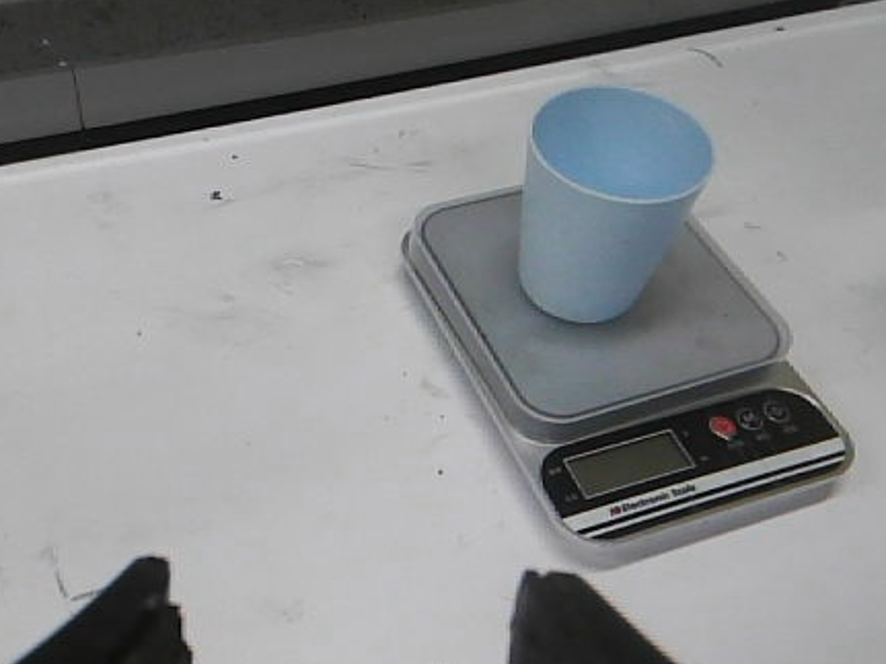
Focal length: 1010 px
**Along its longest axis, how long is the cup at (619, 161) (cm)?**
10.2 cm

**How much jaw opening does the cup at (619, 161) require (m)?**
0.067 m

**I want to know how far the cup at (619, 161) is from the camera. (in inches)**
17.5 in

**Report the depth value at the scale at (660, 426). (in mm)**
446 mm

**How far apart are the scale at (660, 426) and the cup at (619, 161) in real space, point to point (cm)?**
11.8 cm

